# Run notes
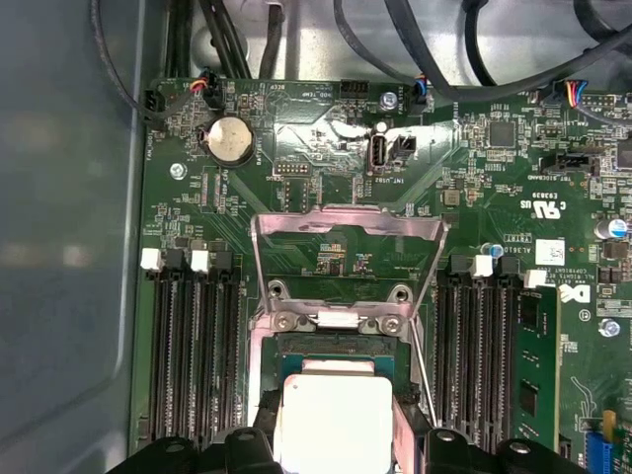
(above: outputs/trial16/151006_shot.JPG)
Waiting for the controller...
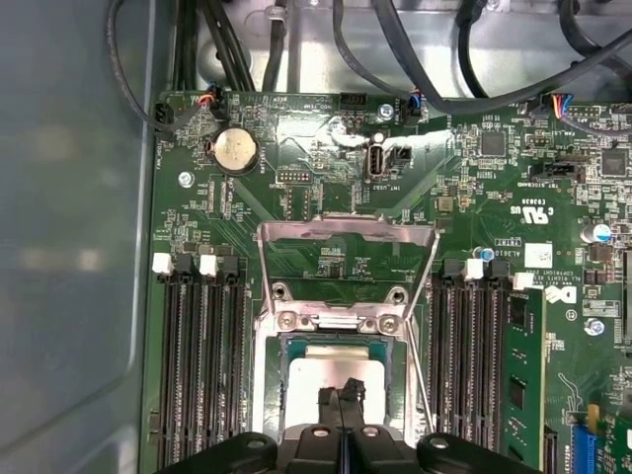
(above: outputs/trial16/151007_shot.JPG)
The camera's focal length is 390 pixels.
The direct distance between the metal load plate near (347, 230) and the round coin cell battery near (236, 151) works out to 6cm.
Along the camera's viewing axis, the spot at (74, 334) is 14cm out.
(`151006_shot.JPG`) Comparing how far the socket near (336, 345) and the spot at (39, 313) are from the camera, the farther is the socket near (336, 345).
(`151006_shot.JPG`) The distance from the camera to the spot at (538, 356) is 15cm.
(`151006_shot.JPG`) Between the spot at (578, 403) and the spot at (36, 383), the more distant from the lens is the spot at (578, 403).
